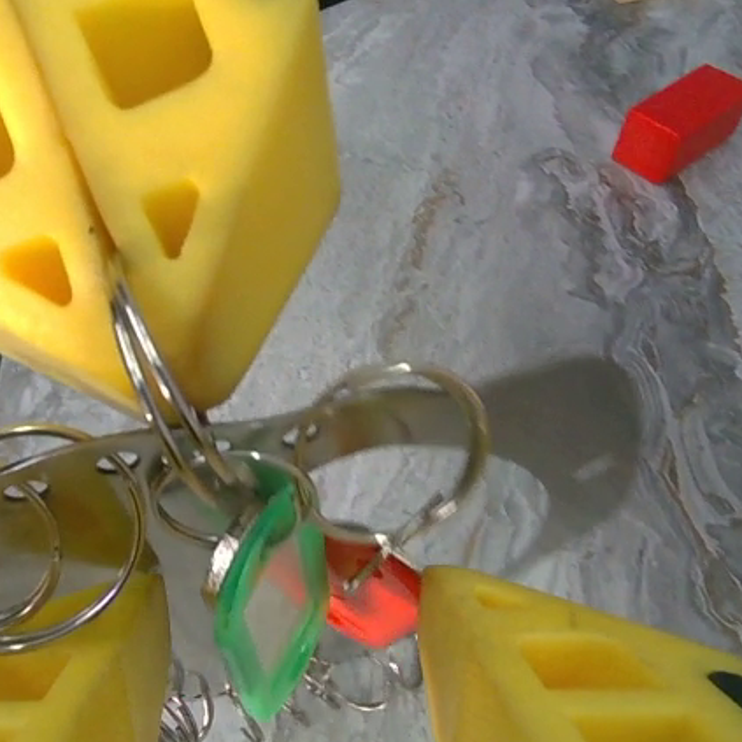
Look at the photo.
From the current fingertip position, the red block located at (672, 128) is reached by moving 18.0 cm right, 2.8 cm up and 25.9 cm forward.
